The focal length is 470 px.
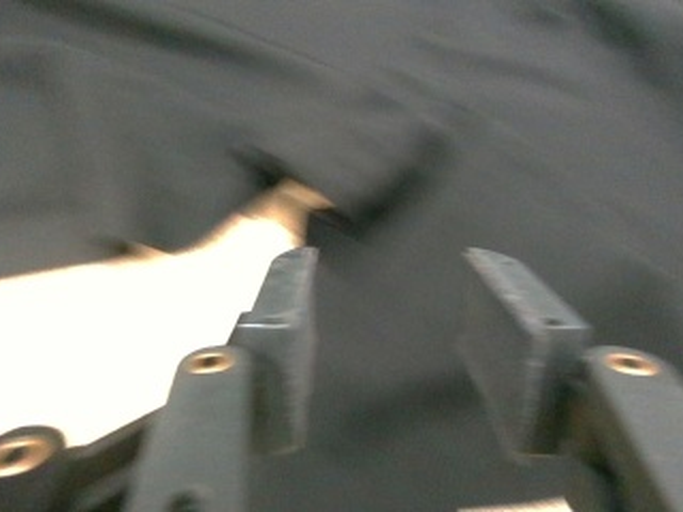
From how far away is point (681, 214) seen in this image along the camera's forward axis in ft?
0.775

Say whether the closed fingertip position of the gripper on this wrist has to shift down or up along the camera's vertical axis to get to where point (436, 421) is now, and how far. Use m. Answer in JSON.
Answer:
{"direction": "down", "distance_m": 0.056}

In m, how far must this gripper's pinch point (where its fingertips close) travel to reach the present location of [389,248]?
0.105

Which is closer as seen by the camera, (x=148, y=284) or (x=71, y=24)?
(x=148, y=284)

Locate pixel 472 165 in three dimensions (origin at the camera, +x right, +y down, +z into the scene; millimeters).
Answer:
(70, -49, 247)

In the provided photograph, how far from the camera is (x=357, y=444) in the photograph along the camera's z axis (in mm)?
170

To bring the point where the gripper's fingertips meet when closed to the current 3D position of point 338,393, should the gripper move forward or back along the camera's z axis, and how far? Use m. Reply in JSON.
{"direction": "forward", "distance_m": 0.067}

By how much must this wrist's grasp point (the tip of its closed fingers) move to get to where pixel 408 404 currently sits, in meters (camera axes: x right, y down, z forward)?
(0.015, 0.051, 0.066)

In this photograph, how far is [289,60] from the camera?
28.2 cm

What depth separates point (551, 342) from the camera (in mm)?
71

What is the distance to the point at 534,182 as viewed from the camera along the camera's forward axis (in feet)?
0.799

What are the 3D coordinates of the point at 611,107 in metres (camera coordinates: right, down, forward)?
(0.166, -0.091, 0.280)

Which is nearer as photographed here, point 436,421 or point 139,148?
point 436,421

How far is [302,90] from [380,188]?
84 millimetres

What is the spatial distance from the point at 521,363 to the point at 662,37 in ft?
1.057

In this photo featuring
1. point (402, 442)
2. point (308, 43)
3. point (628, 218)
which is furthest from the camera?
point (308, 43)

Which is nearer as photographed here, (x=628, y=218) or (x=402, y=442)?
(x=402, y=442)

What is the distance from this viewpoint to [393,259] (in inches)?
8.40

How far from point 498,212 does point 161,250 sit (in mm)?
162

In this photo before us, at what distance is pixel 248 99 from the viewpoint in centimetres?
26.6

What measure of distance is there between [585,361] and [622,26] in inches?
13.02

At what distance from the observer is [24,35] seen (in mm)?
289

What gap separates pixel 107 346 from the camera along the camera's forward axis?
184mm

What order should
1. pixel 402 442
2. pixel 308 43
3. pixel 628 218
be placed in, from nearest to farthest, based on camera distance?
pixel 402 442 → pixel 628 218 → pixel 308 43

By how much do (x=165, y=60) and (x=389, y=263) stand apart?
18.9 cm

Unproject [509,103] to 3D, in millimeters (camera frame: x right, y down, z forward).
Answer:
(100, -91, 273)

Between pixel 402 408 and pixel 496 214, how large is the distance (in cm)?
11.0
